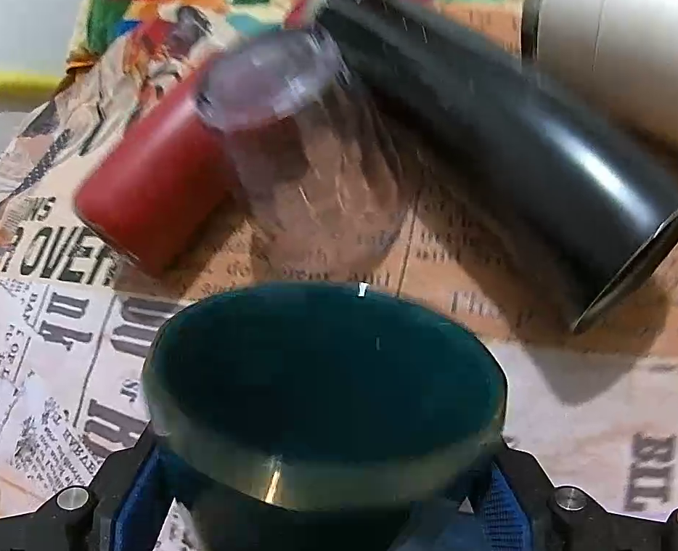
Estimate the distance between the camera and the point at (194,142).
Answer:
18.7 cm
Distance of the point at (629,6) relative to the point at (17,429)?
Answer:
37.3 cm
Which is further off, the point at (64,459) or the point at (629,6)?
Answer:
the point at (64,459)
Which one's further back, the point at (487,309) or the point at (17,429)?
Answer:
the point at (17,429)
